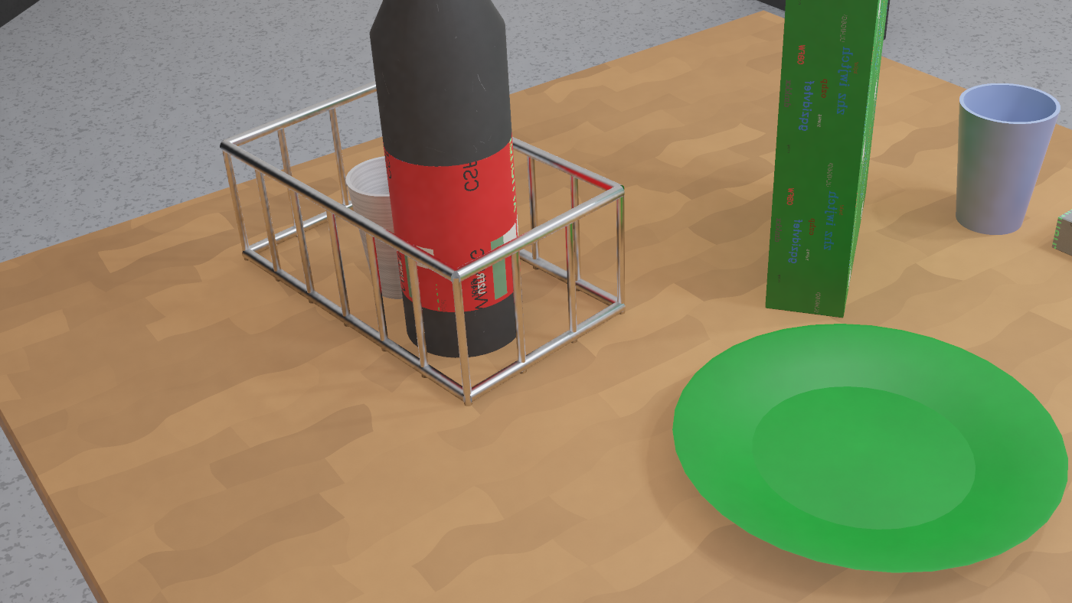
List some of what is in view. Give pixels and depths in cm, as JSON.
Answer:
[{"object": "plate", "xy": [870, 448], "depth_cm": 79.7}]

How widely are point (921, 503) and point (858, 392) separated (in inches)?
4.31

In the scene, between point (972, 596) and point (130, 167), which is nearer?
point (972, 596)

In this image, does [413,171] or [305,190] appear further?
[305,190]

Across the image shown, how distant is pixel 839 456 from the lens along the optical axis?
79.2 cm

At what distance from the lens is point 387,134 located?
829 mm

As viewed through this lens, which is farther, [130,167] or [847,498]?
[130,167]

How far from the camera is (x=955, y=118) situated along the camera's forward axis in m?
1.19

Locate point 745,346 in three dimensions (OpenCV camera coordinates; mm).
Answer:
(145, 31, 867)

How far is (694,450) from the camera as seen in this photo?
2.568 ft

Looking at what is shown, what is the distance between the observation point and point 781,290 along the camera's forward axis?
0.93m

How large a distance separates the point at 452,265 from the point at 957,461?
352mm

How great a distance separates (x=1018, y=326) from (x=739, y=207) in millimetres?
257

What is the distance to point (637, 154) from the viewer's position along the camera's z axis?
1.16m

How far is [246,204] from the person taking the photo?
1.11 meters

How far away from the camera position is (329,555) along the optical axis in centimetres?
74.5

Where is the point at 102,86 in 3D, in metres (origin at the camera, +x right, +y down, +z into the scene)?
(-1.118, -0.555, 3.232)

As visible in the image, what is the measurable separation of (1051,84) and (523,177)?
226.2 centimetres
